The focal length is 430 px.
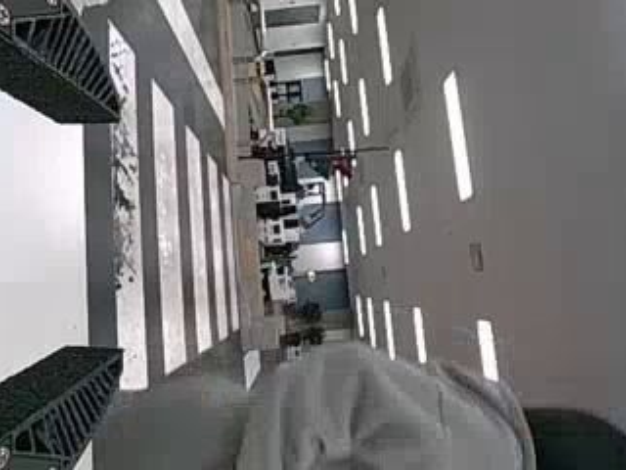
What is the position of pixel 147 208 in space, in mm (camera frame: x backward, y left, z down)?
(-2885, 1157, -184)

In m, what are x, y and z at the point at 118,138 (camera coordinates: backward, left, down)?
(-2.476, 1.179, -0.587)

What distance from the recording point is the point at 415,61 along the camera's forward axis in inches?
217.15

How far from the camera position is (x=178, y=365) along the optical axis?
325.4cm

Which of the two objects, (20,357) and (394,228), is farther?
(394,228)

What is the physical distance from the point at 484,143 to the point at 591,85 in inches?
54.29

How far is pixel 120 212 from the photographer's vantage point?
2428 millimetres

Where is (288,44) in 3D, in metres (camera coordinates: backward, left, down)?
(-12.166, 0.722, -5.499)

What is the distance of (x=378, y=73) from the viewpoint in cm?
788.2

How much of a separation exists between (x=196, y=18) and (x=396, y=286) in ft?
17.658

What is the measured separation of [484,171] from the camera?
3.856 meters

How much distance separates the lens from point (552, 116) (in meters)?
2.812

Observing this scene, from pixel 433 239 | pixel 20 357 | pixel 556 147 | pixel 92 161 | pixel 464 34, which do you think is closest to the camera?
pixel 20 357

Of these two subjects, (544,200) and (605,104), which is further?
(544,200)

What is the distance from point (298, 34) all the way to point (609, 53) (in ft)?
36.118

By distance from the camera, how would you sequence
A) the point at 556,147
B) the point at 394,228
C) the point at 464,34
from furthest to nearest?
the point at 394,228
the point at 464,34
the point at 556,147

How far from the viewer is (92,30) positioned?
2.248 meters

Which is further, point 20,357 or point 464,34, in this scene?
point 464,34

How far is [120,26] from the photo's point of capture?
2642mm

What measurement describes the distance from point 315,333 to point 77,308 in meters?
12.217

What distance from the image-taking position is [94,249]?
2.079 metres

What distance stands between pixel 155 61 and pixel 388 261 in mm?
5956

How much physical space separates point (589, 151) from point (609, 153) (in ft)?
0.531
